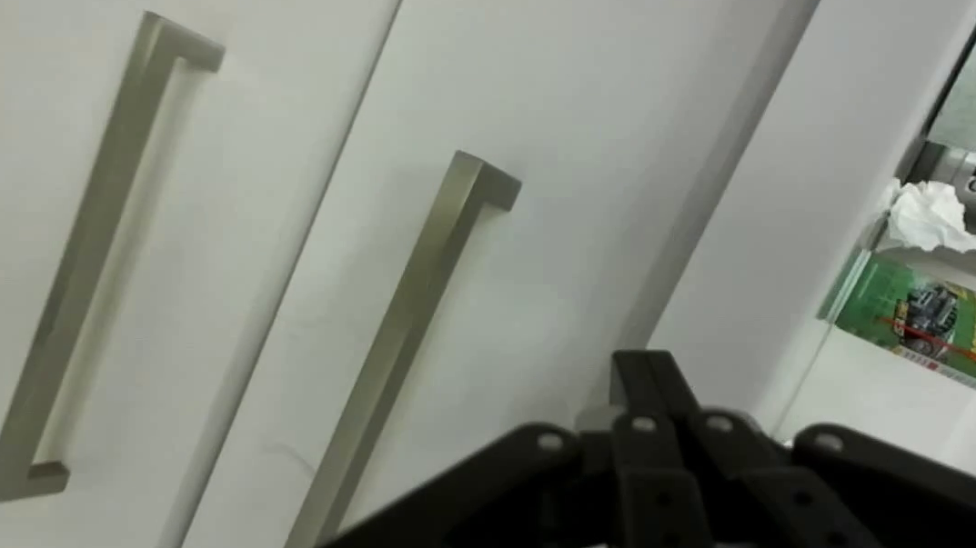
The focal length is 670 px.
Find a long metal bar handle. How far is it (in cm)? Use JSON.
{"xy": [18, 478], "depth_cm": 34.2}
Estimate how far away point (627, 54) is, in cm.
23.7
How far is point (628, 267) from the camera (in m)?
0.23
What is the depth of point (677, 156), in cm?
22.6
